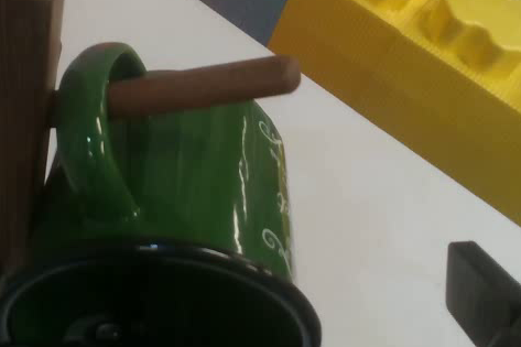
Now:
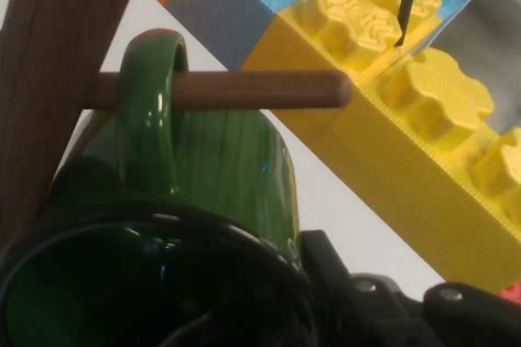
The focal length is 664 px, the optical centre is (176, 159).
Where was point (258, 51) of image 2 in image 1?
[288, 8]
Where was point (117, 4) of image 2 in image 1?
[38, 31]
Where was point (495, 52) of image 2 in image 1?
out of view
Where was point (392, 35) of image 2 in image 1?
out of view
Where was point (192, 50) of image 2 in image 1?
[211, 23]
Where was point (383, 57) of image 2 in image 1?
out of view
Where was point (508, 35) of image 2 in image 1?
out of view
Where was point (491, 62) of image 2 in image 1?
out of view
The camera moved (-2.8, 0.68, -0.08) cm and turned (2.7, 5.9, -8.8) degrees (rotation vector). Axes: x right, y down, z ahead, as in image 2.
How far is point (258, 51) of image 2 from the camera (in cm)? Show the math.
Match in image 1: (288, 8)
Lens distortion: small
Without the rotation = (288, 8) rotated by (-2.7, -5.9, 8.8) degrees = (237, 56)
Disparity in x = 237 - 258 = -21 px
Pixels from centre = 237 - 176 = 61 px
Depth = (focal length * move right - pixels from centre * move ahead) / disparity = (664 * (-2.8) - 61 * (-0.08)) / (-21) = (-1859.2 - (-4.88)) / (-21) = -1854.32 / (-21) = 88.3 cm
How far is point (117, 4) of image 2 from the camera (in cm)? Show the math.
Match in image 1: (38, 31)
Lens distortion: small
Without the rotation = (38, 31) rotated by (-2.7, -5.9, 8.8) degrees = (-14, 35)
Disparity in x = -14 - 117 = -131 px
Pixels from centre = -14 - 176 = -190 px
Depth = (focal length * move right - pixels from centre * move ahead) / disparity = (664 * (-2.8) - (-190) * (-0.08)) / (-131) = (-1859.2 - 15.2) / (-131) = -1874.4 / (-131) = 14.3 cm
